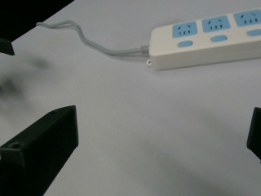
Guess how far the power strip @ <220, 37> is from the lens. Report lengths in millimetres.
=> 215 millimetres
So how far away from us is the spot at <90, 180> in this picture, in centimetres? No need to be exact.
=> 19 centimetres
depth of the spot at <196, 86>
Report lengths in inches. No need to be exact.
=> 8 inches
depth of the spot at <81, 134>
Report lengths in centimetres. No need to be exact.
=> 23 centimetres
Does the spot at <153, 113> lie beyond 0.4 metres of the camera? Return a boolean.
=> false
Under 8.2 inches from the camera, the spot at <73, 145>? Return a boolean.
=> true
